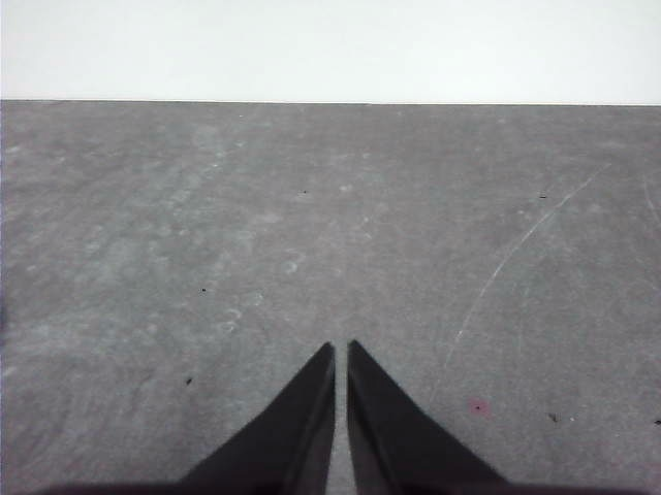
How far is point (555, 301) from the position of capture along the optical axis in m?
0.318

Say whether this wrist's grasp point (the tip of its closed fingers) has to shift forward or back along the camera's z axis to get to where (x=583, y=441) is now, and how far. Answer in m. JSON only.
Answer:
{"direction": "forward", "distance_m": 0.108}

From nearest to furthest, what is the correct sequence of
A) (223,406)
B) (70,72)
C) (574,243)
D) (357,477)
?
(357,477) < (223,406) < (574,243) < (70,72)

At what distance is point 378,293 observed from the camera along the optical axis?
32.8 cm

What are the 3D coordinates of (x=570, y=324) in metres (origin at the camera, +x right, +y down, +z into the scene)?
(0.148, 0.050, 0.300)

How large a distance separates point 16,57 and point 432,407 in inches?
31.25

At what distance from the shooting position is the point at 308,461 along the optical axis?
0.263ft

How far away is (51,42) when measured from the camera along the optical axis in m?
0.683

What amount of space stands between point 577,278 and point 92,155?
52.0 cm

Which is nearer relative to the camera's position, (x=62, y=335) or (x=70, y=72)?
(x=62, y=335)

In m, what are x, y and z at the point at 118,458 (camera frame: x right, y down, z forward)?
(-0.107, 0.103, 0.226)

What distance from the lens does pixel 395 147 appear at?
550 mm

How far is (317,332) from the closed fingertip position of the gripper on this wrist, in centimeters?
17.6

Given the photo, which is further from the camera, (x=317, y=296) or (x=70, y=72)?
(x=70, y=72)

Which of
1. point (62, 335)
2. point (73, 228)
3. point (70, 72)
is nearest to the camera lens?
point (62, 335)

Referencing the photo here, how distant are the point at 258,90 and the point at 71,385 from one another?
53.3 cm

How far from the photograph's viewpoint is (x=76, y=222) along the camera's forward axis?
16.36 inches

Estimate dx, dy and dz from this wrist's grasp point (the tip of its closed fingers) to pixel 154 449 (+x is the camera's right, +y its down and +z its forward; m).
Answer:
(-0.092, 0.070, 0.107)

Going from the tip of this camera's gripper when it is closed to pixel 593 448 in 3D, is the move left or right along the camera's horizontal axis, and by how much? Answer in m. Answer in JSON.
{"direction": "right", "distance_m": 0.124}

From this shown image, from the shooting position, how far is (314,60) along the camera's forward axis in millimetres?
663

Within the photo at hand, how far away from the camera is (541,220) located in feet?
1.335

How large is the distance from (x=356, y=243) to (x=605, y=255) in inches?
7.58

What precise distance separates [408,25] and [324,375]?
62.6 centimetres

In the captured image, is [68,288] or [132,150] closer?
[68,288]

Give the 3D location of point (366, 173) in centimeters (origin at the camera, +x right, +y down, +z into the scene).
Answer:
(2.9, -7.7, 49.3)

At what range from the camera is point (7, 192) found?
467mm

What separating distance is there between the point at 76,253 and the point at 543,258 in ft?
1.206
